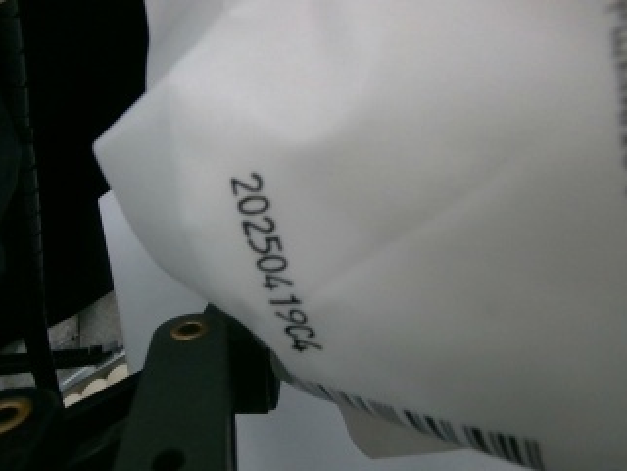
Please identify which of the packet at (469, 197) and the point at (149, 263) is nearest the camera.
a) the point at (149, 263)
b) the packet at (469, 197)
b
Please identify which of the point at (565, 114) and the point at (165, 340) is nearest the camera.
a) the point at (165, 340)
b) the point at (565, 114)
b
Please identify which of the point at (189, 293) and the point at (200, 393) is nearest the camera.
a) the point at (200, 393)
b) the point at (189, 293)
a
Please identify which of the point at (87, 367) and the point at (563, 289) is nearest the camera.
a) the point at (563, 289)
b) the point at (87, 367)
a
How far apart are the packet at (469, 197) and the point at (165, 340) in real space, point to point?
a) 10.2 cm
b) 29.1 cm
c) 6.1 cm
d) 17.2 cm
c
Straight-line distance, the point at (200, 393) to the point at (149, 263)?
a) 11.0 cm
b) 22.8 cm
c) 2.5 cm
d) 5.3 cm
b
